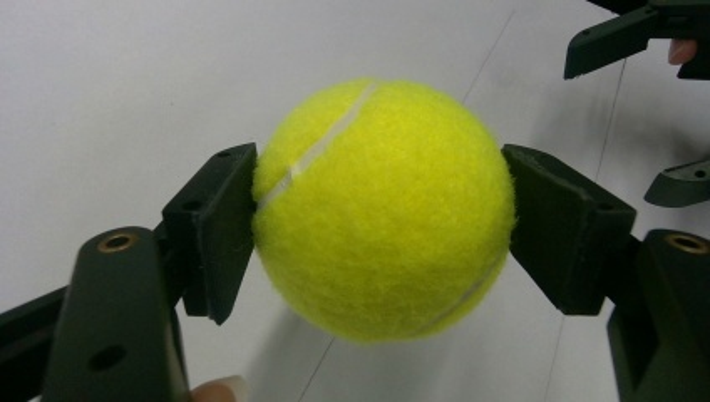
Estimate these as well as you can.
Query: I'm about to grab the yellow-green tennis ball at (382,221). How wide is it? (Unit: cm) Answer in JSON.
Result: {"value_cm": 6.5}
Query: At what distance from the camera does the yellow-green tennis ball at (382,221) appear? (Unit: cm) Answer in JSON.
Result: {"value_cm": 7.9}
